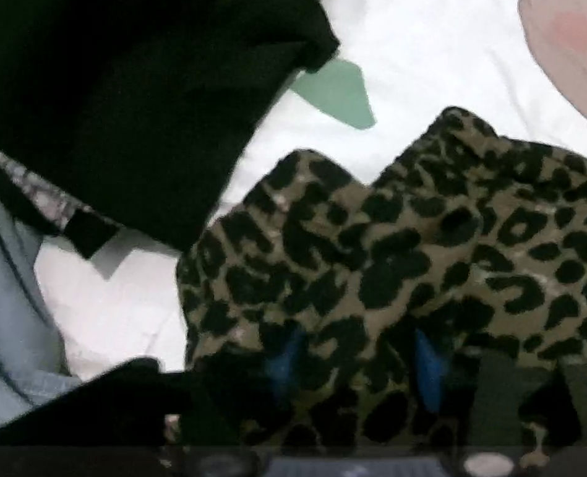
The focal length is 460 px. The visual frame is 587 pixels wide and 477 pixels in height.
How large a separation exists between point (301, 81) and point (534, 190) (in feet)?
0.499

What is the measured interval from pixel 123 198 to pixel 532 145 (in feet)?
0.724

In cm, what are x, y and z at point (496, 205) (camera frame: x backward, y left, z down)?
(-21.5, -10.4, -1.7)

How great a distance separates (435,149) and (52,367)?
234 millimetres

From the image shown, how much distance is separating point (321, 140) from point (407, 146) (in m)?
0.051

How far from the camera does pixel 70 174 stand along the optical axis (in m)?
0.193

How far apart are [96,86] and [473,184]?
0.201 m

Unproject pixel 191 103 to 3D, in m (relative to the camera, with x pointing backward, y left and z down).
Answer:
(-0.236, 0.057, -0.073)

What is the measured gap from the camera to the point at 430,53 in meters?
0.261

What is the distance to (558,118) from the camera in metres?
0.246

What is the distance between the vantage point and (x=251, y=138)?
0.850 ft

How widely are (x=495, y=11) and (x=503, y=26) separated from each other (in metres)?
0.014

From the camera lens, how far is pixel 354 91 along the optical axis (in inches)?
10.21

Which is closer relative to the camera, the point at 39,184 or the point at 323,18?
the point at 39,184

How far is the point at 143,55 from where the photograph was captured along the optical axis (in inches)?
8.70

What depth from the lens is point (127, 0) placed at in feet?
0.679

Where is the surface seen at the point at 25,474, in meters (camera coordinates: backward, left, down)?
(-0.054, 0.043, 0.036)

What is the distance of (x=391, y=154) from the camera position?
248mm

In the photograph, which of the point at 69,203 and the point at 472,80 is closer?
the point at 69,203

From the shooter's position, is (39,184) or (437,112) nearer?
(39,184)

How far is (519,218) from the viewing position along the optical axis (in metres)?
0.210
